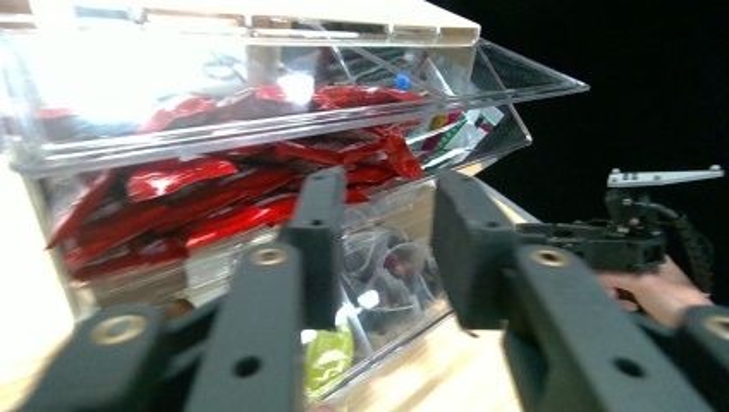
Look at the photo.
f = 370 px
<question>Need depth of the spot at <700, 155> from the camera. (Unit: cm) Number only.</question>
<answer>87.8</answer>
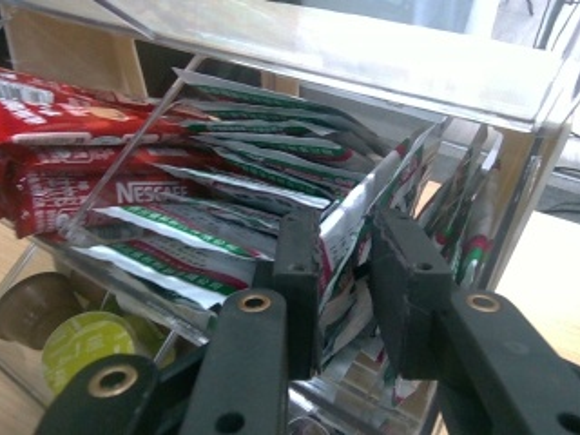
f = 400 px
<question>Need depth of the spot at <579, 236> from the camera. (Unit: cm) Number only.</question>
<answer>41.7</answer>
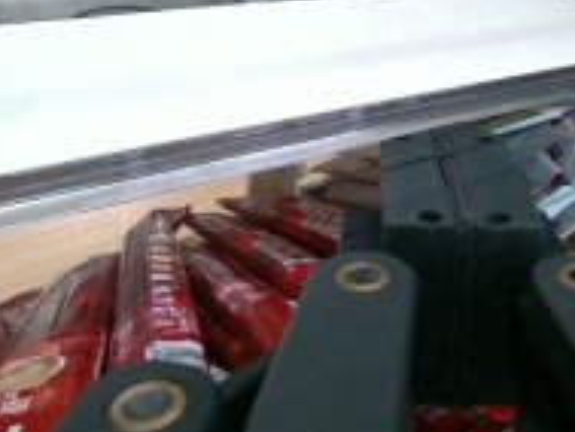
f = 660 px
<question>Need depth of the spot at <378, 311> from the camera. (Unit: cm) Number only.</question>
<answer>7.1</answer>
